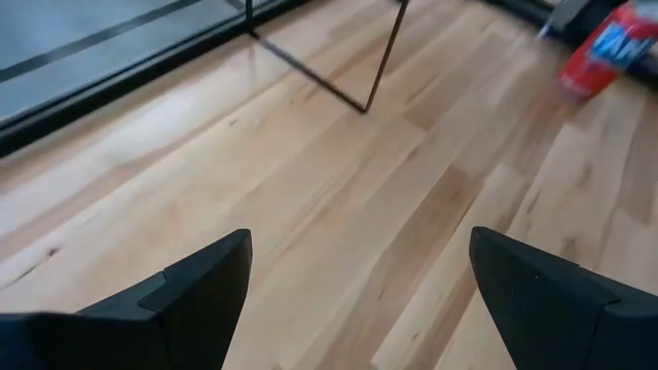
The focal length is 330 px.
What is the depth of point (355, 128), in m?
0.392
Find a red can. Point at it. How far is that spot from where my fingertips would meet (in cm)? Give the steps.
Where the fingertips would meet: at (362, 246), depth ~ 11.0 cm
Red can: at (620, 41), depth ~ 41.9 cm
Ahead = object depth - fingertip depth = 41.9 - 11.0 = 30.9 cm
Right of the fingertips ~ 35.7 cm
Down from the fingertips ~ -20.5 cm
Total distance = sqrt(ahead**2 + right**2 + down**2) = sqrt(30.9**2 + 35.7**2 + (-20.5)**2) = 51.5 cm
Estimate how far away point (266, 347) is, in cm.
25.7
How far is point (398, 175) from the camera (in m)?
0.366
